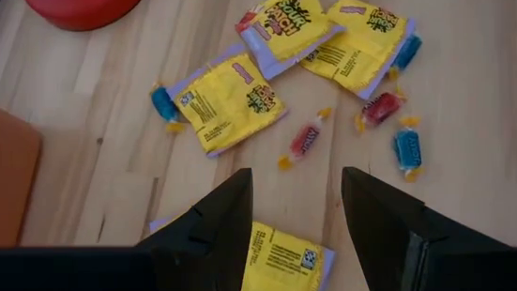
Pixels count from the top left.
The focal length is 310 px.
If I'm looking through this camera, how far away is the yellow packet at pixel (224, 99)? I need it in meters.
0.257 m
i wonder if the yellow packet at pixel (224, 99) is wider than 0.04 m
Yep
